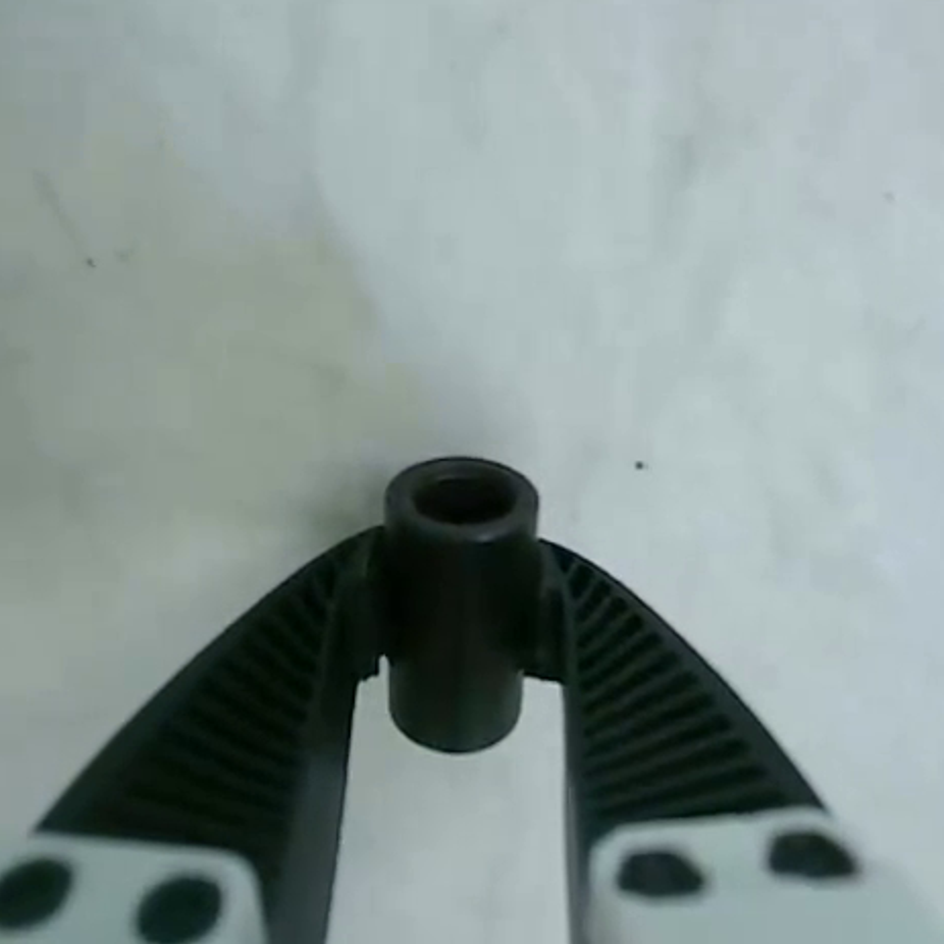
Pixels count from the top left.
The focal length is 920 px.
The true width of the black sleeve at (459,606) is 0.021 metres.
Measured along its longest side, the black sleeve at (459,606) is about 0.043 metres.
